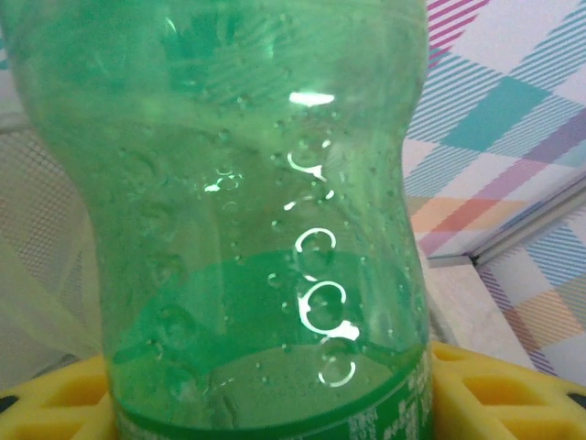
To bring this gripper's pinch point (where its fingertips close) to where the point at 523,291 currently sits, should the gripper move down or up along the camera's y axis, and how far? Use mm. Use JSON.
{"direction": "down", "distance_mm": 109}

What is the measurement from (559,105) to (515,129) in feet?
0.157

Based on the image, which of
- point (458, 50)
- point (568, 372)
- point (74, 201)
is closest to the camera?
point (74, 201)

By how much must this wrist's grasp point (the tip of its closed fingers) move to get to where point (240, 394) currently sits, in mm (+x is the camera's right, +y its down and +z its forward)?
(-8, -10, -41)

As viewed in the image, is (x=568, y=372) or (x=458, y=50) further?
(x=568, y=372)

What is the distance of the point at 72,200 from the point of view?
0.176m

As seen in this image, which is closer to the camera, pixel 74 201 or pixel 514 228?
pixel 74 201

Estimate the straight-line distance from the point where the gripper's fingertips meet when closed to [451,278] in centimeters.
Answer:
66.9

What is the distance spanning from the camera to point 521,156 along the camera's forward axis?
473 millimetres

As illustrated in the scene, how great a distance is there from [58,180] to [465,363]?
0.573 feet

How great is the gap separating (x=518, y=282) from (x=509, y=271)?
0.089 ft

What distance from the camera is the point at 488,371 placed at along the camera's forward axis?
0.070m

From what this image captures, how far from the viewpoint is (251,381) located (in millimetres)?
52

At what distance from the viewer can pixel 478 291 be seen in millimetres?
692

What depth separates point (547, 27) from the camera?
0.946 feet

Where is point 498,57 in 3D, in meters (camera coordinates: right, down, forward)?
(0.179, -0.139, 0.301)

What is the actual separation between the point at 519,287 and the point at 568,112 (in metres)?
0.439

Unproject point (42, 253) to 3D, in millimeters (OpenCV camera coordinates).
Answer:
(-135, 18, 196)

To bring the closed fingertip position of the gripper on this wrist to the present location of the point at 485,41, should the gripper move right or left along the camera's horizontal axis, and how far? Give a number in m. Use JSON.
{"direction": "right", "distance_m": 0.156}

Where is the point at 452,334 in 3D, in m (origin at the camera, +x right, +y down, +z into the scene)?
(0.274, 0.188, 0.594)

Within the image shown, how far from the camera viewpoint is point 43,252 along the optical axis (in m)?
0.196

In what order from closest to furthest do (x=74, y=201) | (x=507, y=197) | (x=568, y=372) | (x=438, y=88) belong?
(x=74, y=201), (x=438, y=88), (x=507, y=197), (x=568, y=372)

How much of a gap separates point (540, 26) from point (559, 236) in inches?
20.73

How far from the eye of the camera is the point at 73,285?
0.749 feet

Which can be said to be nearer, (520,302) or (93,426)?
(93,426)

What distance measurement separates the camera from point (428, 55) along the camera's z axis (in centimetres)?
27.5

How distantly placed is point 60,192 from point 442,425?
0.179 metres
